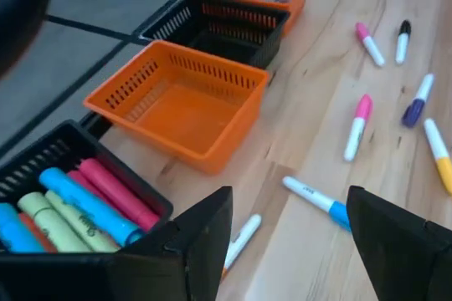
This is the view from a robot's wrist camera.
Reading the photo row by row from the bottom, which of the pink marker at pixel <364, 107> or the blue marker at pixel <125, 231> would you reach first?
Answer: the blue marker
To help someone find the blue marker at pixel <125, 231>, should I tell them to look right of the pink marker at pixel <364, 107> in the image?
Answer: no
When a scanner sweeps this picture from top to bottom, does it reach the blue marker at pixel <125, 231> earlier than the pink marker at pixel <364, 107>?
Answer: no
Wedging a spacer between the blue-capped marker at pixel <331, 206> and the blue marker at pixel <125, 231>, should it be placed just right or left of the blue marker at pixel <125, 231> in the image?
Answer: right
